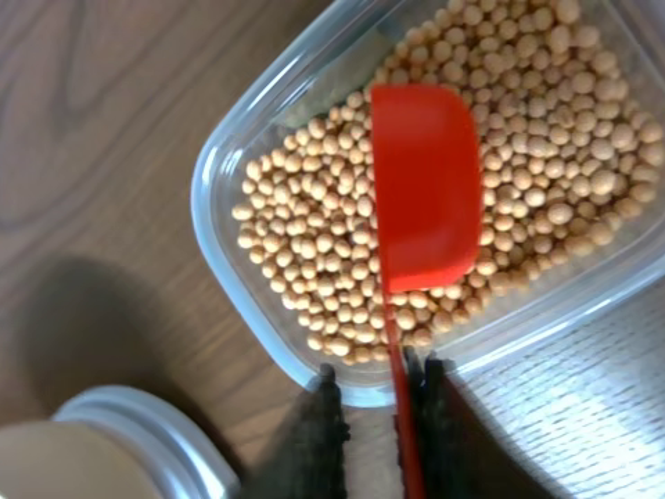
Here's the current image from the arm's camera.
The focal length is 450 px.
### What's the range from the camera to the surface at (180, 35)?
Roughly 9 inches from the viewpoint.

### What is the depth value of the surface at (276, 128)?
Maybe 7 inches.

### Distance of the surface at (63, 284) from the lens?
Maybe 13 inches.

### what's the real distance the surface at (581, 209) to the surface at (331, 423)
approx 4 inches

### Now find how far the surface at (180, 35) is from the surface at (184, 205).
I'd say 4 inches.

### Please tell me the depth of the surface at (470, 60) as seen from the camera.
Roughly 6 inches.

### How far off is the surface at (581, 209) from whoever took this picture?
That's 6 inches.

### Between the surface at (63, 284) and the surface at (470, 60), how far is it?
I get 12 inches.

